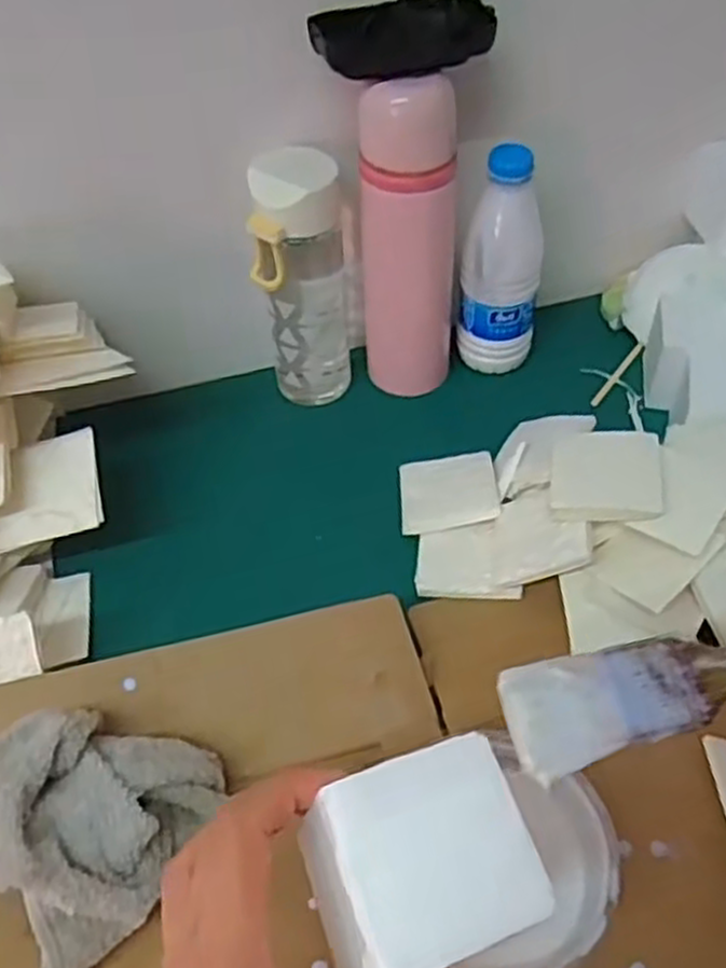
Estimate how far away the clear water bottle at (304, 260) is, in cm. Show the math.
Endpoints: (289, 146), (307, 405)
Actual span ≈ 19.0 cm
Span in the image = √((307 - 289)² + (405 - 146)²) = 260 px
Focal length ≈ 830 px
Depth = focal length · actual span / span in the image = 830 · 19.0 / 260 = 60.7 cm
